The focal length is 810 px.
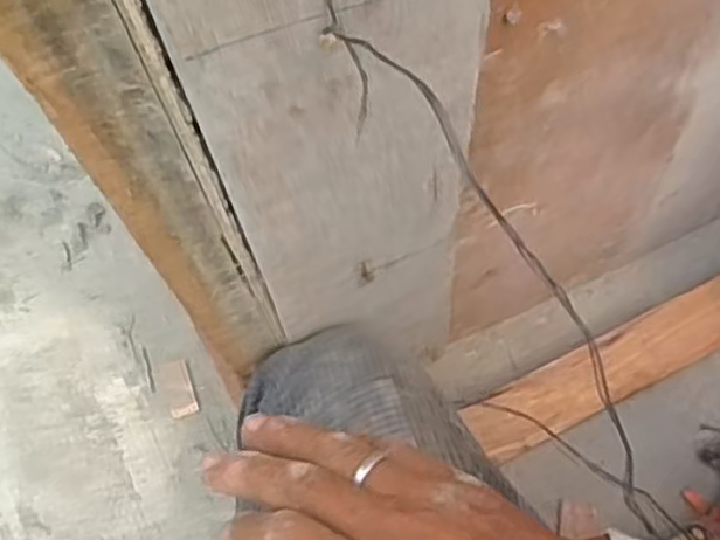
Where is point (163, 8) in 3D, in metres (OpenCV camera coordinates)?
(-0.067, -0.089, 0.277)

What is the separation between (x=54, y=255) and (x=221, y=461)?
644mm

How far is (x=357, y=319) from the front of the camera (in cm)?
62.0

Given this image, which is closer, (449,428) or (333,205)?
(333,205)

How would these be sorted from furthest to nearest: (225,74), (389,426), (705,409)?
1. (705,409)
2. (389,426)
3. (225,74)

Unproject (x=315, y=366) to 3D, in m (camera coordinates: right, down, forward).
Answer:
(-0.031, 0.067, 0.561)

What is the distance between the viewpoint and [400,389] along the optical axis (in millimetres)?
549

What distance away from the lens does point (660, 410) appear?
779 mm

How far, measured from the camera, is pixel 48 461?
0.807m

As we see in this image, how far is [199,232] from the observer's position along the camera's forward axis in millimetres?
415

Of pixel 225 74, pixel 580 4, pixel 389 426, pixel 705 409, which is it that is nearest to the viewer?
pixel 225 74

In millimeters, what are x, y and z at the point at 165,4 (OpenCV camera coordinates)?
(-66, -90, 275)

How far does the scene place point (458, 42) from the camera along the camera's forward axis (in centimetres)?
37.5

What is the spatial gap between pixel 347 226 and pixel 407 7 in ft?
0.565

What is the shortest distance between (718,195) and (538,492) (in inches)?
13.41

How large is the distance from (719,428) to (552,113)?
1.400 feet

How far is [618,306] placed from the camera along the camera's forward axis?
827 millimetres

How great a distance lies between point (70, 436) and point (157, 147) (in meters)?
0.563

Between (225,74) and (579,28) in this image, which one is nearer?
(225,74)

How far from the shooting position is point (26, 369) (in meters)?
0.844

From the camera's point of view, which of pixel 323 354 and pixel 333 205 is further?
pixel 323 354

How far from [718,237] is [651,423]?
0.218m

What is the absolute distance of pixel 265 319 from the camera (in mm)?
556
